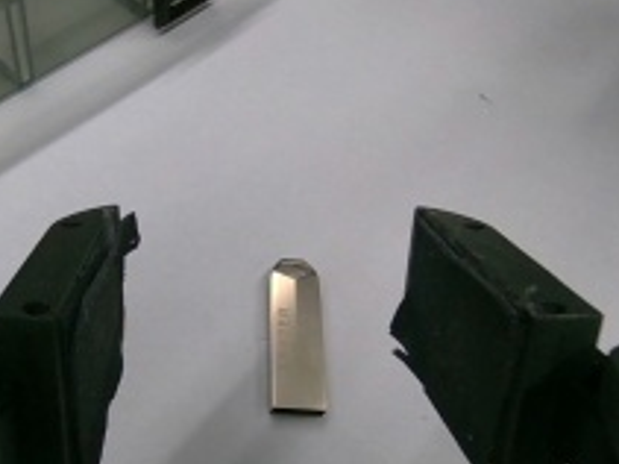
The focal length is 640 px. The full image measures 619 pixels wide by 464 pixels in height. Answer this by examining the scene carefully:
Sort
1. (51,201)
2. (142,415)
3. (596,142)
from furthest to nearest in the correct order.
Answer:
1. (596,142)
2. (51,201)
3. (142,415)

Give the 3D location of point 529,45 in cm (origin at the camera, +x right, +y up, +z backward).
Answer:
(7.6, 6.5, -23.8)

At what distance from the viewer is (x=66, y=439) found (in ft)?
0.24

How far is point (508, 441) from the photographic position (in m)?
0.08

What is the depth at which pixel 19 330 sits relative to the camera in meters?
0.07

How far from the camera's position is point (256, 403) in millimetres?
139

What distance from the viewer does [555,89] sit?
227 mm

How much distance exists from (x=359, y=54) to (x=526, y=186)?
68 mm

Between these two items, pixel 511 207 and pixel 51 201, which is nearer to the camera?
pixel 51 201

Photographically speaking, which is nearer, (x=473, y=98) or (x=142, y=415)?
(x=142, y=415)

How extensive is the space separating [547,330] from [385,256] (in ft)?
0.31

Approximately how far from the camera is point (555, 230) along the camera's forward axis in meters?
0.19

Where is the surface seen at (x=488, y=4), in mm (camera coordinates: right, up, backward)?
(64, 83, -248)

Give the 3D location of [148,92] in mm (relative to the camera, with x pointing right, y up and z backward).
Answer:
(-48, 41, -186)

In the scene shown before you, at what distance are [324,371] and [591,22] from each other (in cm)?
18.5

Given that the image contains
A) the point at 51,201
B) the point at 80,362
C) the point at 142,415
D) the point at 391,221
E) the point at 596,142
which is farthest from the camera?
the point at 596,142

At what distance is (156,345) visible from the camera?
0.14 meters

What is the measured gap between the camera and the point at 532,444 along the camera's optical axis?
0.08 meters

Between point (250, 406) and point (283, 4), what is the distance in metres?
0.14

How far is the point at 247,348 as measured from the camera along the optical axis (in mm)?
147

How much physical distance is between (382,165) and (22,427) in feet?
0.45

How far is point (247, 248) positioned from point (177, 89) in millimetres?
59

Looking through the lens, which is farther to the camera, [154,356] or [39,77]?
[39,77]
